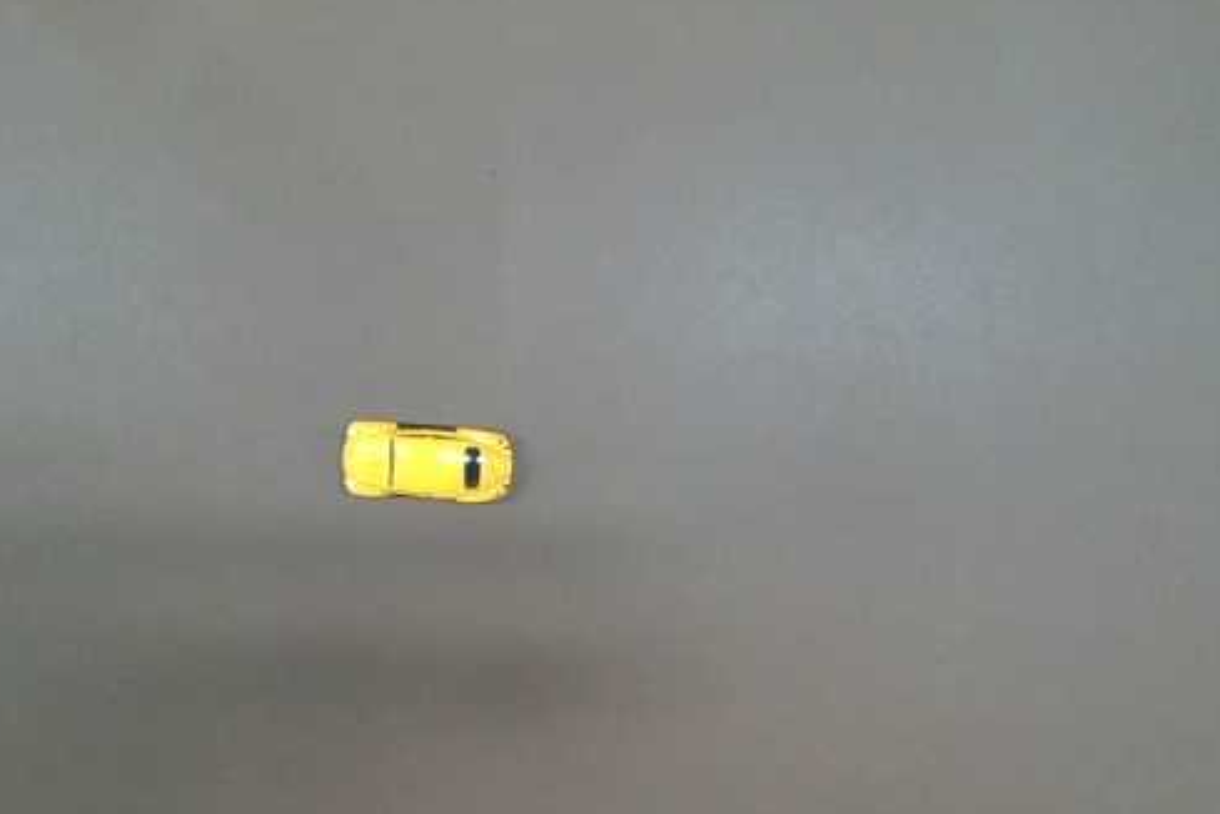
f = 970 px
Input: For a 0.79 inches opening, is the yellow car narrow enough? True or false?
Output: False.
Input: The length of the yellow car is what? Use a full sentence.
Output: The maximum extent of the yellow car is roughly 4.0 inches.
